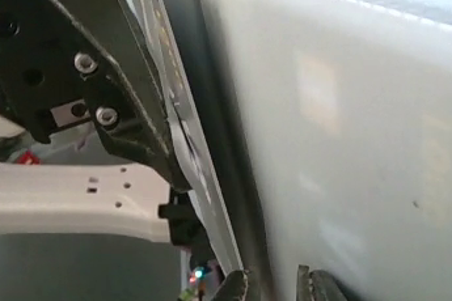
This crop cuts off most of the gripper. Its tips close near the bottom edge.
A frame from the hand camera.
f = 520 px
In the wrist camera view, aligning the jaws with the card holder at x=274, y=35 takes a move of 0 cm to the left and 4 cm up.
